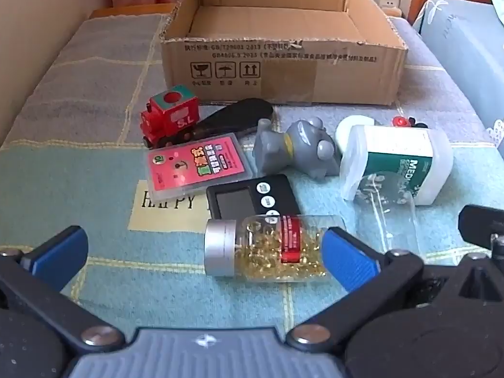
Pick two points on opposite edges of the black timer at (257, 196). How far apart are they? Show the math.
Real size ≈ 7.1 cm
Edges: (207, 201), (294, 193)
Size in the image = √((294 − 207)² + (201 − 193)²) = 87 px
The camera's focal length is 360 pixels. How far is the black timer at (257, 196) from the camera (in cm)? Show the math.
Distance from the camera = focal length × real size ÷ size in the image = 360 × 7.1 ÷ 87 = 29.4 cm
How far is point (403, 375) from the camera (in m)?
0.043
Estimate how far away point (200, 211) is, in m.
0.290
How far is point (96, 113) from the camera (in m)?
0.383
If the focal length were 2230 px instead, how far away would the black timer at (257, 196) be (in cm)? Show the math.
Distance from the camera = focal length × real size ÷ size in the image = 2230 × 7.1 ÷ 87 = 182.0 cm
